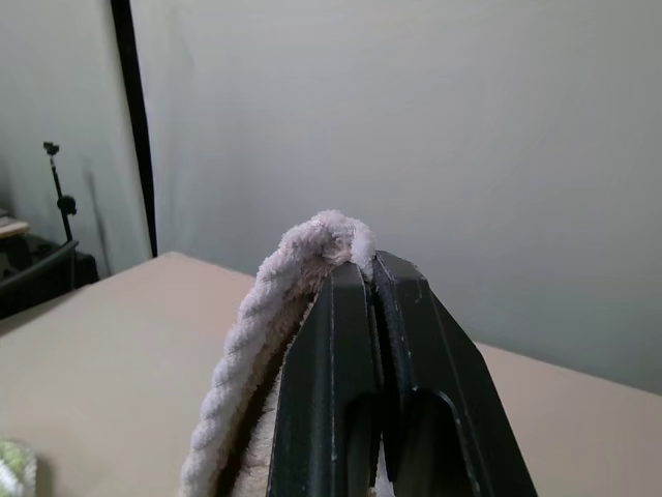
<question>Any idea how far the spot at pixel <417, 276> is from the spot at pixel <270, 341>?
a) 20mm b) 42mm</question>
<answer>b)</answer>
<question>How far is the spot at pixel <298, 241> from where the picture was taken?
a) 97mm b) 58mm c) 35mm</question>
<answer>a)</answer>
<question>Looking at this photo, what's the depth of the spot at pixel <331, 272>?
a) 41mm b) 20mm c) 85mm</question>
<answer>c)</answer>
